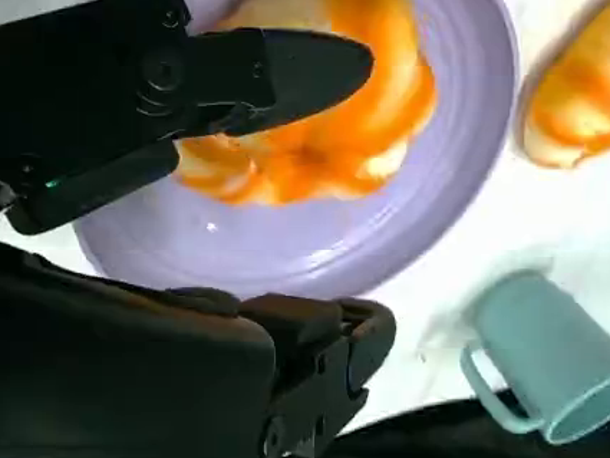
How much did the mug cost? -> I can't tell the mug's price from the photo.
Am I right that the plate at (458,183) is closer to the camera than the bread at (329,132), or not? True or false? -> false
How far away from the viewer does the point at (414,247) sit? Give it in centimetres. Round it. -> 30 centimeters.
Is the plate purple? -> Yes, the plate is a light purple.
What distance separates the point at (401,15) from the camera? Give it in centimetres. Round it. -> Roughly 18 centimeters.
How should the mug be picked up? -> Grip it gently by its handle or around its body, then lift it slowly in case it isn't empty.
